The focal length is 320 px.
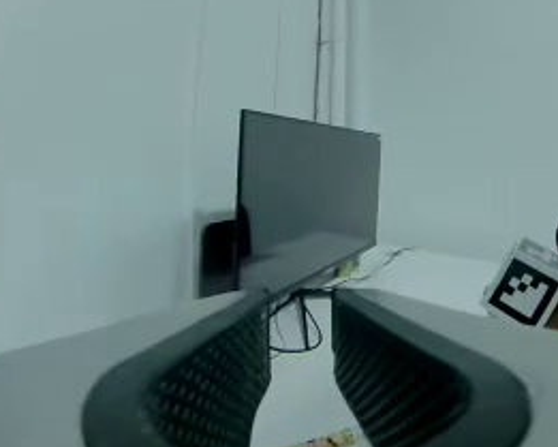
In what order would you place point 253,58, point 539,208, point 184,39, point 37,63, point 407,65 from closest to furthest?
1. point 37,63
2. point 184,39
3. point 253,58
4. point 539,208
5. point 407,65

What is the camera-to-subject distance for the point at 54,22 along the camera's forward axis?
0.406m

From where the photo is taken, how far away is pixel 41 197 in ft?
1.545

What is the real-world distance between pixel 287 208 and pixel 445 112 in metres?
0.957

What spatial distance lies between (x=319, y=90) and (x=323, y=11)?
31.3cm

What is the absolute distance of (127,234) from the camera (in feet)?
2.022

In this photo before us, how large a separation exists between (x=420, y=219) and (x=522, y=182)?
452 millimetres

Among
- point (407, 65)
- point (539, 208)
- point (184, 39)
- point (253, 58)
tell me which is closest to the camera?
point (184, 39)

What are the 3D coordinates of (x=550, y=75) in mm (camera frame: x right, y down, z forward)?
(1062, -519, 908)

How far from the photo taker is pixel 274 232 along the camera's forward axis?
0.622 meters

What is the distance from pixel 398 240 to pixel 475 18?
3.392 ft

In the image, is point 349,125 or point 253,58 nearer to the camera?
point 253,58

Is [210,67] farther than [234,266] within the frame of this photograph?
Yes

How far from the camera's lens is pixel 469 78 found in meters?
1.085

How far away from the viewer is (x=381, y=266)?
116.1cm

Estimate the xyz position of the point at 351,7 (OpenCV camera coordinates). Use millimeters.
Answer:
(299, -896, 1121)

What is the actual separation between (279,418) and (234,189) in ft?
1.759

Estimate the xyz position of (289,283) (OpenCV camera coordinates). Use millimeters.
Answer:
(21, 125, 687)

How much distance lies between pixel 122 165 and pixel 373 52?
1208 mm

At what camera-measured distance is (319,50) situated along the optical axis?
1.051 m

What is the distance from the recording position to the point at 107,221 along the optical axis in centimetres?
57.8

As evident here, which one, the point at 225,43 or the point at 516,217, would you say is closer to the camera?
the point at 225,43

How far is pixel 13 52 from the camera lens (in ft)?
1.230
